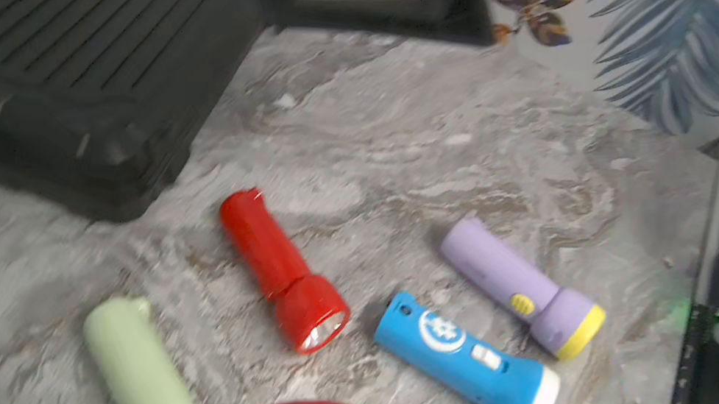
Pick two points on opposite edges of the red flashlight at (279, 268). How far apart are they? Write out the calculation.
Actual size ≈ 12.4 cm
Endpoints: (228, 197), (330, 340)
Apparent size = √((330 − 228)² + (340 − 197)²) = 176 px
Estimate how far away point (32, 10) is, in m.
0.37
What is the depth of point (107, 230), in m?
0.36
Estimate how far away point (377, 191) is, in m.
0.44
